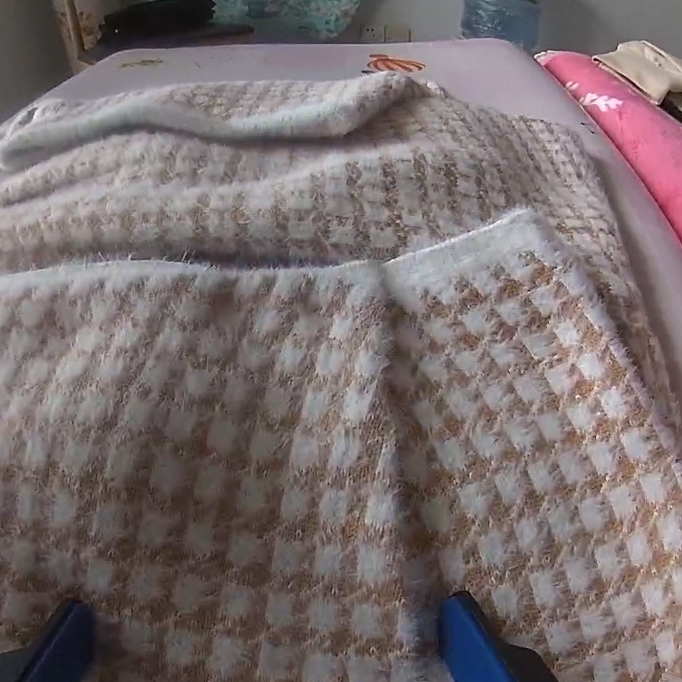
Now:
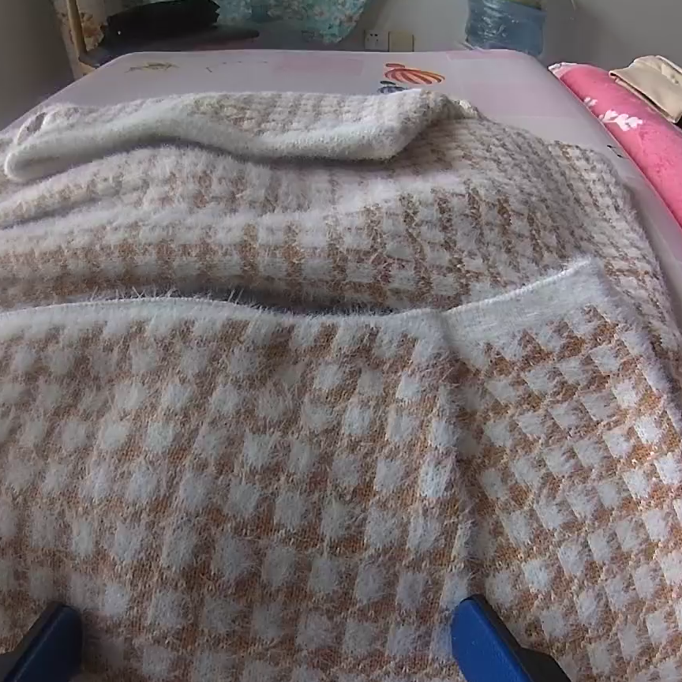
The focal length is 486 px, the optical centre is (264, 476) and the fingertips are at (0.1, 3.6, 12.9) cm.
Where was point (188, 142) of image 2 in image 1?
[159, 127]
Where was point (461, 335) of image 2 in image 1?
[398, 282]
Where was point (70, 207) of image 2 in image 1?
[51, 189]
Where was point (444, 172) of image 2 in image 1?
[397, 144]
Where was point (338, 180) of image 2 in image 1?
[297, 155]
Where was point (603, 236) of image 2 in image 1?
[560, 199]
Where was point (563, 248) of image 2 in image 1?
[512, 206]
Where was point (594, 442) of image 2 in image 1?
[534, 379]
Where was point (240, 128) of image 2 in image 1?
[209, 113]
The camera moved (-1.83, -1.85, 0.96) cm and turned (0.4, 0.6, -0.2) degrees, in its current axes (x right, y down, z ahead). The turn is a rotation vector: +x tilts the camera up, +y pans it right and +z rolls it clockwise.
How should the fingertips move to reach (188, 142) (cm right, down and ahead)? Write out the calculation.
Match in image 1: (159, 127)
Lens distortion: too large to triangulate
Depth ≈ 18.2 cm
Right of the camera ≈ -3.5 cm
Down from the camera ≈ -15.3 cm
Offset = (right, down, depth) − fingertips = (-3.5, -15.3, 18.2) − (0.1, 3.6, 12.9) = (-3.6, -18.9, 5.3) cm
If I closed now, would that point be between the fingertips? no
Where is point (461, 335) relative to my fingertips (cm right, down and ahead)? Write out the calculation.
Match in image 1: (398, 282)
Lens distortion: too large to triangulate
Depth ≈ 13.7 cm
Right of the camera ≈ 6.1 cm
Down from the camera ≈ -4.4 cm
Offset = (right, down, depth) − fingertips = (6.1, -4.4, 13.7) − (0.1, 3.6, 12.9) = (6.0, -8.0, 0.8) cm
If I closed now, would that point be between the fingertips? no
